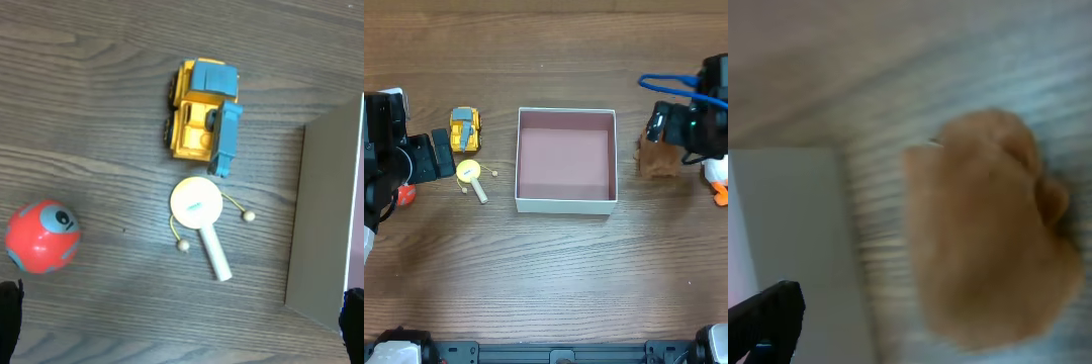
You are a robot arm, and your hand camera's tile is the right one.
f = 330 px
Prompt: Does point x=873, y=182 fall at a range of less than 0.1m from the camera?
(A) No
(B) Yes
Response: A

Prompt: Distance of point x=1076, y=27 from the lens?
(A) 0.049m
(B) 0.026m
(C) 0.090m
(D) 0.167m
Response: D

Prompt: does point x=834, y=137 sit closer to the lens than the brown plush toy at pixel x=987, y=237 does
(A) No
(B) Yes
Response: A

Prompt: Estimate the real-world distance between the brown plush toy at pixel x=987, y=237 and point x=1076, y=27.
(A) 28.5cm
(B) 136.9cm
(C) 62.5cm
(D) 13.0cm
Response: D

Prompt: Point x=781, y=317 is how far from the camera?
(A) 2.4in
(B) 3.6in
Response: B

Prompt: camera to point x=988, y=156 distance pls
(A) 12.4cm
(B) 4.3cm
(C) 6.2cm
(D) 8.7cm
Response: A

